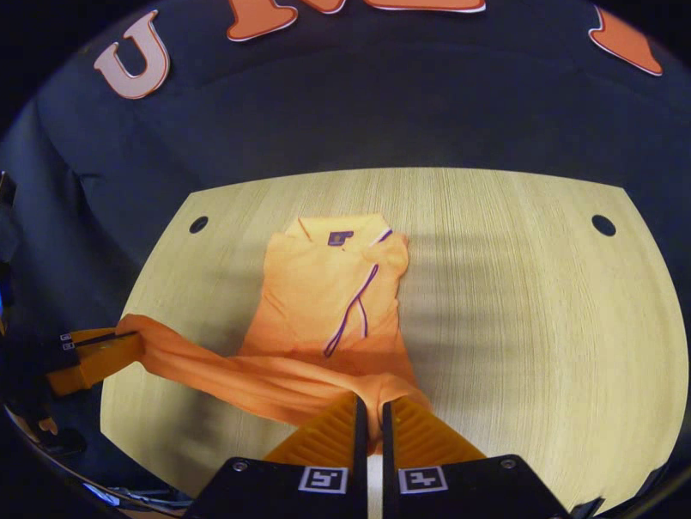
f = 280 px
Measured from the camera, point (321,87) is 36.8 centimeters away.
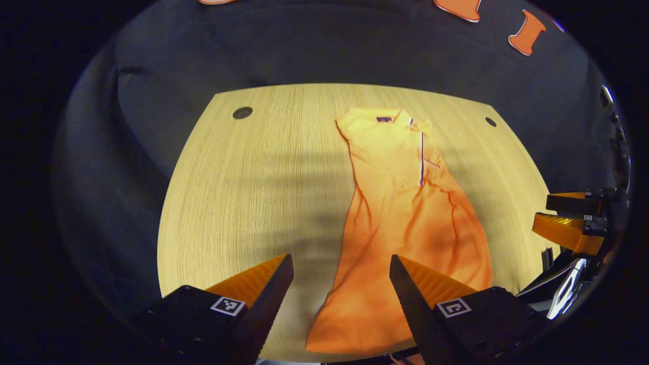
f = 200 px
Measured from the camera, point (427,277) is 9.4 centimeters away.
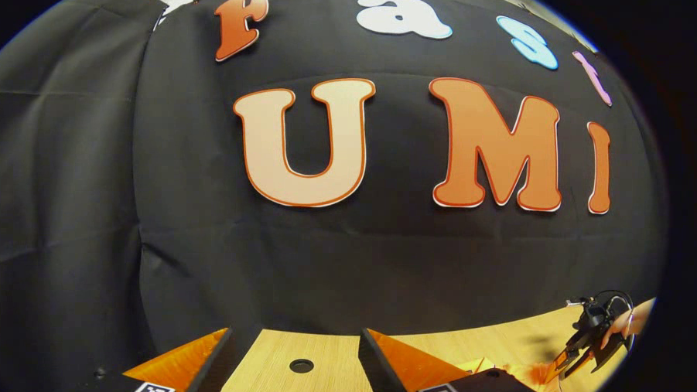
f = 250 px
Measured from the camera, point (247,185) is 58.0 centimeters away.
